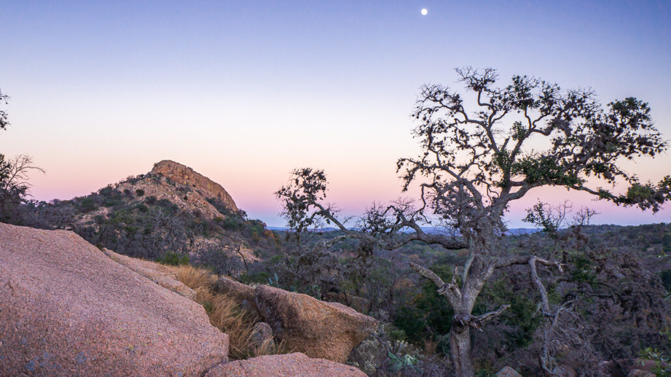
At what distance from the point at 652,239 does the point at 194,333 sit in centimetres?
3477

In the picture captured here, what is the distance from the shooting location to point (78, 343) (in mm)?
3186

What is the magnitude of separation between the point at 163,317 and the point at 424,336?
32.5 feet

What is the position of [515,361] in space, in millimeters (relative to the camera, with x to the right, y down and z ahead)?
(5434, 5198, 10156)

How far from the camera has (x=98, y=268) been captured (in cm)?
493

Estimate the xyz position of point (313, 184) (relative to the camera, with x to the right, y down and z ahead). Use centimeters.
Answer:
(-77, -15, 1184)

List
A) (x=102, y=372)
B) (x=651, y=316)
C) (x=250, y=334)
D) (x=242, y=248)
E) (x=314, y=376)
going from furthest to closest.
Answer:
1. (x=242, y=248)
2. (x=651, y=316)
3. (x=250, y=334)
4. (x=314, y=376)
5. (x=102, y=372)

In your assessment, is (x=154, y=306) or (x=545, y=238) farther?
(x=545, y=238)

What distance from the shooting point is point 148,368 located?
129 inches

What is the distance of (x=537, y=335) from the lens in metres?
8.40

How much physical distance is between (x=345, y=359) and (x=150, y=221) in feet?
60.6

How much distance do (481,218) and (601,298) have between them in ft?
17.0

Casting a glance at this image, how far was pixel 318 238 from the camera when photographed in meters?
13.5

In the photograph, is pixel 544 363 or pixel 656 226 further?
pixel 656 226

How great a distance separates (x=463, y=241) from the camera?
10.9 meters

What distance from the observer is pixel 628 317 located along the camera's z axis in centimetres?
1106

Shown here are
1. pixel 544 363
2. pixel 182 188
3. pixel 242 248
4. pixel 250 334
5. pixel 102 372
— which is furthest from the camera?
pixel 182 188

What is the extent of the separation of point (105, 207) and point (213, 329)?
109ft

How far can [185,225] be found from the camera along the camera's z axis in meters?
29.4

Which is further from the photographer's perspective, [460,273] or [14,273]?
[460,273]

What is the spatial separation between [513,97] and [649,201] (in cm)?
521

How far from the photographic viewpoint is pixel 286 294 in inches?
258

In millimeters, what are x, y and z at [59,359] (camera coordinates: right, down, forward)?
(-2524, 1558, 3080)
